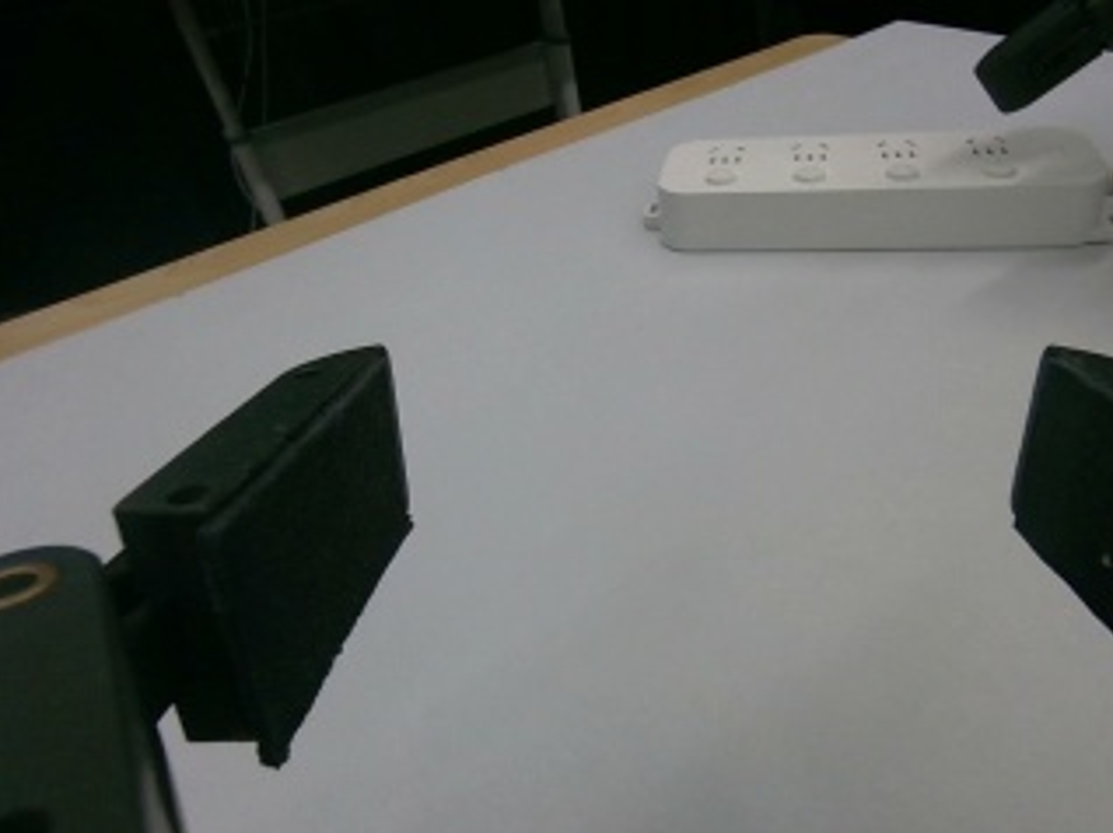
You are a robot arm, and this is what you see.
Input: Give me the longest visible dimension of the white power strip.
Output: roughly 19.8 cm
